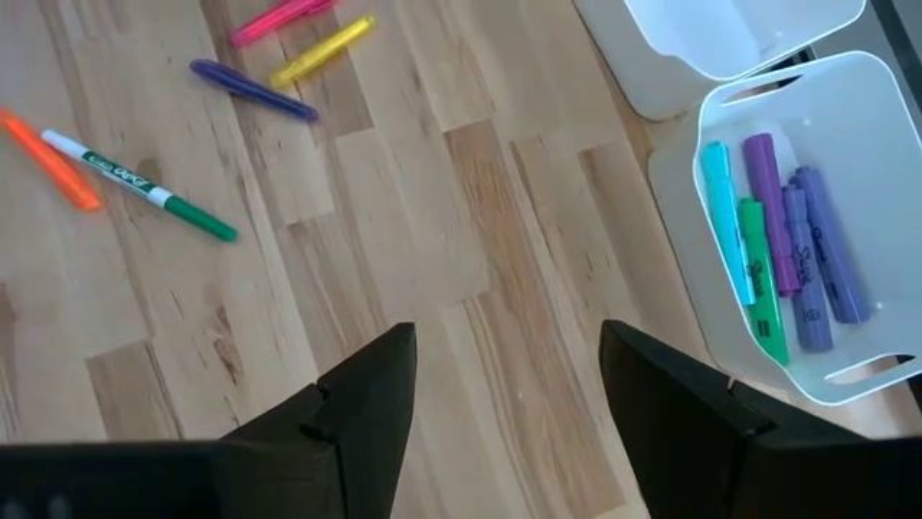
### From the camera's view, the space between the blue marker located at x=715, y=156 and the yellow marker located at x=306, y=64 lies on which side of the blue marker located at x=715, y=156, right or left?
left

### Sliding the yellow marker located at x=306, y=64 away from the orange marker located at x=75, y=188? Push it right or left, as the camera sees it?
right

### To crop this photo so the green label located at x=110, y=167 stays in but the blue marker located at x=715, y=156 is cut off, which side should I trim from, right or left?
right

### Which half of the photo could you skip when looking for the orange marker located at x=75, y=188, right or left?
right

### If I pad the canvas so the green label located at x=110, y=167 ends up centred, which side needs the extra padding, left or right?
left

